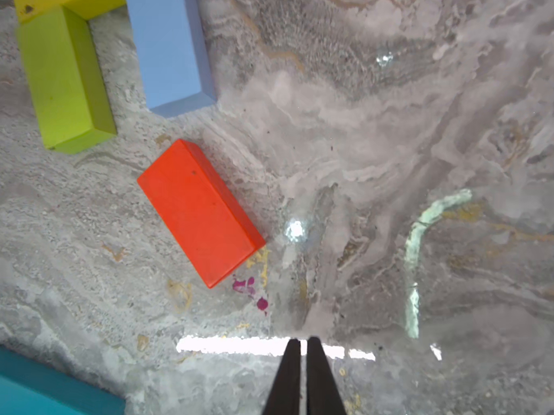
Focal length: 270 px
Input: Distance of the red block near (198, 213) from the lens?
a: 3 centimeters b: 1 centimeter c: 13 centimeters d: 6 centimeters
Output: c: 13 centimeters
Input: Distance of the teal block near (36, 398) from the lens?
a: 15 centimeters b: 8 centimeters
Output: a: 15 centimeters
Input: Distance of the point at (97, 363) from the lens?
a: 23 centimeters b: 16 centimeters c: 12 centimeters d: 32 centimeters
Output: b: 16 centimeters
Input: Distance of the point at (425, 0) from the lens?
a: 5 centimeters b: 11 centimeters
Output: b: 11 centimeters
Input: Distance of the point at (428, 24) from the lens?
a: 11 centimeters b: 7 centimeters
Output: a: 11 centimeters
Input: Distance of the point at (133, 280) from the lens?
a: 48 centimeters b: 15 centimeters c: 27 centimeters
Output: b: 15 centimeters
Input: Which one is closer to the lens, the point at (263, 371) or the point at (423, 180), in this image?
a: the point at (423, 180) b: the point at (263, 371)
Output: a: the point at (423, 180)
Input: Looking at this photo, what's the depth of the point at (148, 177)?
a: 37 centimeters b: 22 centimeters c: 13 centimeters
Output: c: 13 centimeters
